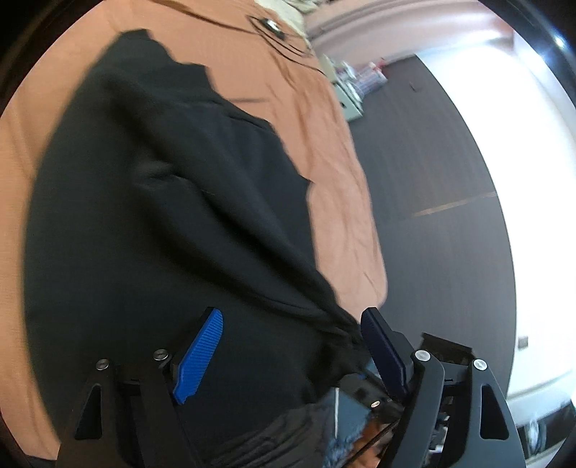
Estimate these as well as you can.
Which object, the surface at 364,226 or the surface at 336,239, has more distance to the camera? the surface at 364,226
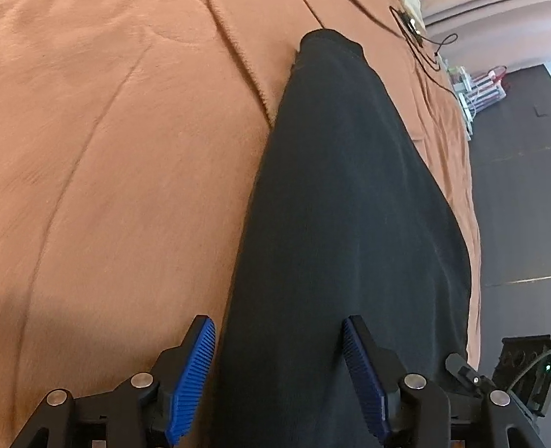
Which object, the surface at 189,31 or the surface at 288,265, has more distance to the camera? the surface at 189,31
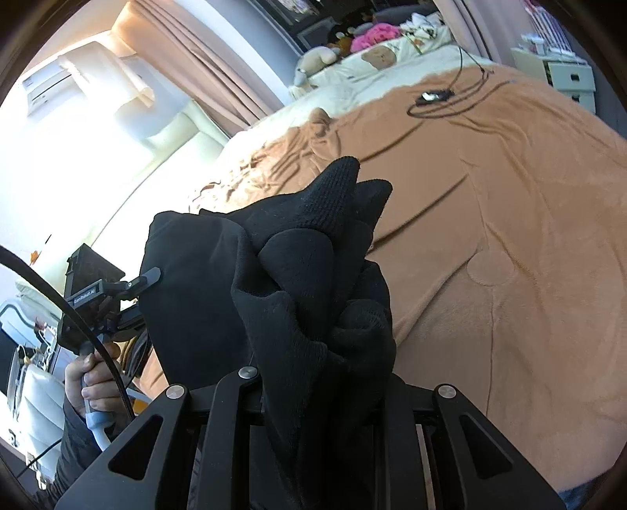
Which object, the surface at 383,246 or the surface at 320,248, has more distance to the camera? the surface at 383,246
